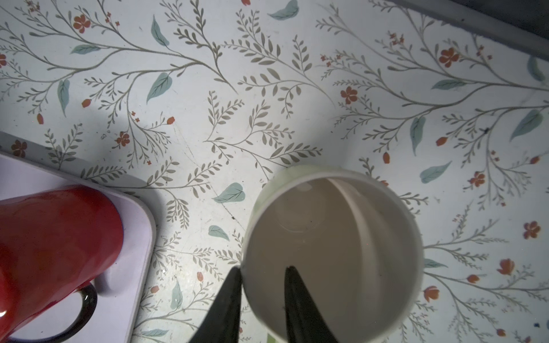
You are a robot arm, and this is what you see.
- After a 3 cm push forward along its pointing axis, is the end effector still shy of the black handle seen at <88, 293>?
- Yes.
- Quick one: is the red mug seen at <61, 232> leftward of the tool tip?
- Yes.
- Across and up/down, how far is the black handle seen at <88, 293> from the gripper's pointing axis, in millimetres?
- 169 mm left, then 100 mm down.
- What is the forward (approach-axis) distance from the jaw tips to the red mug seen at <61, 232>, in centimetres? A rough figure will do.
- Around 5 cm.
